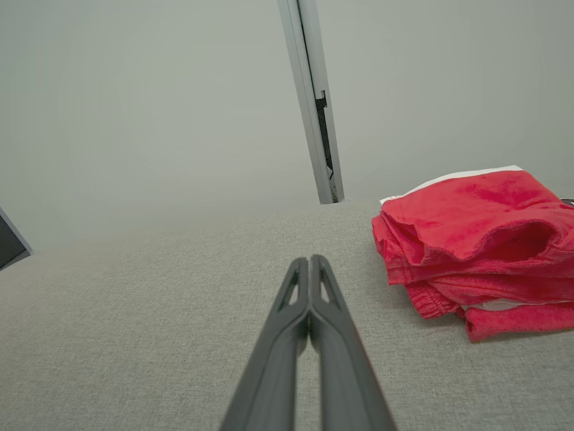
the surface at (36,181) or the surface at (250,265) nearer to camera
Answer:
The surface at (250,265).
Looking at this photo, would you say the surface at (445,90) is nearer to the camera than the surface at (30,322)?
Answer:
No.
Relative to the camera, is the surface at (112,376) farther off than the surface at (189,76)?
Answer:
No.
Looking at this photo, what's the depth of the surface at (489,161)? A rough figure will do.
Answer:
66 cm.
